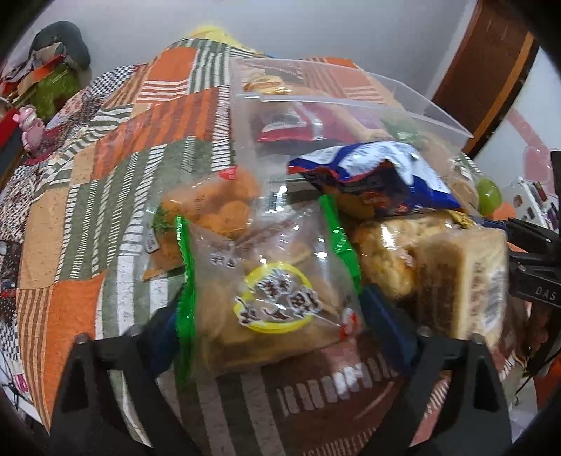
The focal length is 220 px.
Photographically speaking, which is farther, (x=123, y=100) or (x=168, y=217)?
(x=123, y=100)

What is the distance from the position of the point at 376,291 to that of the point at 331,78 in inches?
10.59

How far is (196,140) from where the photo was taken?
0.191 metres

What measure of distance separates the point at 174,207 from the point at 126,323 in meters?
0.077

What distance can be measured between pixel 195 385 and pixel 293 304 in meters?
0.070

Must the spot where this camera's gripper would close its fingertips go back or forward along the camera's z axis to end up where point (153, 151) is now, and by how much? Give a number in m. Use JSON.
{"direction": "forward", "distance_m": 0.047}

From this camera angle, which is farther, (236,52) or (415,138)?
(236,52)

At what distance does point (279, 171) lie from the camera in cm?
16.0

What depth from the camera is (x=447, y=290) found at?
2.89 inches

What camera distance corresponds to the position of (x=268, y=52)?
1127 millimetres

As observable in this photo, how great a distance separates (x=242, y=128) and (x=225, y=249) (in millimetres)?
75

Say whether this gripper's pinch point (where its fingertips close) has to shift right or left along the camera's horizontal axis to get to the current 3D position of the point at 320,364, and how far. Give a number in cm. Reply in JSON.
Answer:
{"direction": "right", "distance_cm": 2.1}

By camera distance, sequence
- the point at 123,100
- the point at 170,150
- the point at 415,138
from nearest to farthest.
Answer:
the point at 415,138, the point at 170,150, the point at 123,100

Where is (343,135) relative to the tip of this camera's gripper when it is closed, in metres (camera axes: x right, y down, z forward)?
(0.045, -0.101, 0.012)

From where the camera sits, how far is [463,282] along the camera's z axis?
6.5 cm

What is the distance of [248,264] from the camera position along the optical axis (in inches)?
3.59

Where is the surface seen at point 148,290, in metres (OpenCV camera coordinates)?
(-0.081, 0.039, 0.110)

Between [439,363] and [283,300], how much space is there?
0.218ft

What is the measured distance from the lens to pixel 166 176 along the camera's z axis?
15.8 cm

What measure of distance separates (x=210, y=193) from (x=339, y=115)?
0.317 ft

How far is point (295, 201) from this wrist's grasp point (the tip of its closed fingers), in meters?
0.060

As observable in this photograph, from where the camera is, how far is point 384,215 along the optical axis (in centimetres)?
11.4

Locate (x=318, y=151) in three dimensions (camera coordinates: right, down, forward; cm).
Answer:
(2.6, -5.4, 14.5)

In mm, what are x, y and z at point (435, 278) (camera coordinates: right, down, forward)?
(75, 25, 83)

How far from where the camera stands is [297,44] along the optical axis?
1099mm

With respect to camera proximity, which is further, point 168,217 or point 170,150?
point 170,150

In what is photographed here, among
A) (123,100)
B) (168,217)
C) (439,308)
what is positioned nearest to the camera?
(439,308)
